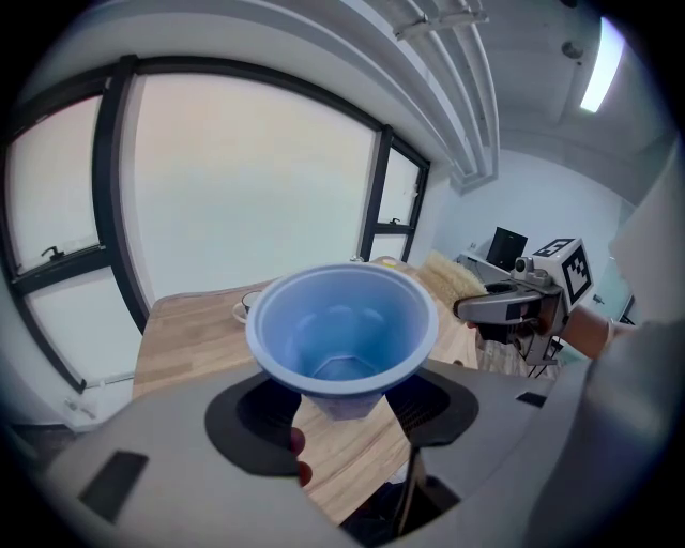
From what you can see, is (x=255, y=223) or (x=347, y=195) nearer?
(x=255, y=223)

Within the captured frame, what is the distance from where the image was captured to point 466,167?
1782 millimetres

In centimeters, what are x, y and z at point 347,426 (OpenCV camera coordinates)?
(1.0, 27.0, 22.7)

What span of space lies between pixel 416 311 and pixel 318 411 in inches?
12.09

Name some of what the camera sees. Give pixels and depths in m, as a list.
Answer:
- cup (343,333): 0.096 m

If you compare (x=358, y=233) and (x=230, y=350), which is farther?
(x=358, y=233)

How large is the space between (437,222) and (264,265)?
6.340 ft

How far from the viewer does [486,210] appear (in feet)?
6.27

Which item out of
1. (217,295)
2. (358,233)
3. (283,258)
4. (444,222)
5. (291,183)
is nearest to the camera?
(217,295)

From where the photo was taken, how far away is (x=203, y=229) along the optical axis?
2.127 ft

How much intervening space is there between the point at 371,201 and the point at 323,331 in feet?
4.56

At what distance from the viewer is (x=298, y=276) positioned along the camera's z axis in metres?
0.08

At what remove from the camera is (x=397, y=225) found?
1.71 metres

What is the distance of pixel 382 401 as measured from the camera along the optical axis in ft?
0.91

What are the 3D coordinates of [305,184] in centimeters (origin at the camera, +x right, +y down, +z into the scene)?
(-22.4, -57.3, 91.6)

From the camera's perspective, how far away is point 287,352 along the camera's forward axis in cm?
7.6

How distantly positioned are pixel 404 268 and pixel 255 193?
1002 mm

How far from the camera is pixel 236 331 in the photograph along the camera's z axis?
14.95 inches
